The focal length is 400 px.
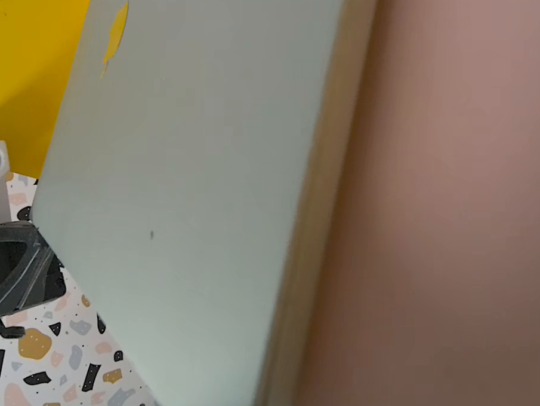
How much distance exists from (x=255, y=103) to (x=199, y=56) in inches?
1.37

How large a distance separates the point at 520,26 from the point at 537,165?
0.016m

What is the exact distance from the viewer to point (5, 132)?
33.3cm

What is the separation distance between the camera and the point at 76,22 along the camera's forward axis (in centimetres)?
36.0

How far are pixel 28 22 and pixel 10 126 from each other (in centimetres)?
9.5

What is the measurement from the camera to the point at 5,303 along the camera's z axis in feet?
0.886

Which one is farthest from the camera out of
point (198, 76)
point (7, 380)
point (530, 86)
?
point (7, 380)

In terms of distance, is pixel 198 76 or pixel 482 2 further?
pixel 198 76

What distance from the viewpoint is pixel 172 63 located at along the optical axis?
112 millimetres

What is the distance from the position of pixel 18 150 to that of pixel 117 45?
21.9 cm

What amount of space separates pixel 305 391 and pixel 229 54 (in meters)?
0.063

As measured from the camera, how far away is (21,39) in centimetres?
33.4

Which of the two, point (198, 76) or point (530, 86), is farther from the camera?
point (198, 76)

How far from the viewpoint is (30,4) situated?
1.099ft

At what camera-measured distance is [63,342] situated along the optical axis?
0.769 metres

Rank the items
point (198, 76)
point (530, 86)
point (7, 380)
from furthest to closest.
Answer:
1. point (7, 380)
2. point (198, 76)
3. point (530, 86)

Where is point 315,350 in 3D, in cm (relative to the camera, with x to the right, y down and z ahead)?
(0.7, 2.3, 7.2)

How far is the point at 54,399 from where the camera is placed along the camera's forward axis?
0.766m

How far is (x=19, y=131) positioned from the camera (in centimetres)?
34.0

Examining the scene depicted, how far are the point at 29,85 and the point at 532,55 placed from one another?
398mm

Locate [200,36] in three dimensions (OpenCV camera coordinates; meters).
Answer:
(-0.019, -0.041, 0.102)

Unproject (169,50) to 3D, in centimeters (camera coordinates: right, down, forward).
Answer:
(-3.1, -4.4, 11.7)

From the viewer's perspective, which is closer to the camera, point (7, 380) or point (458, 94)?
point (458, 94)
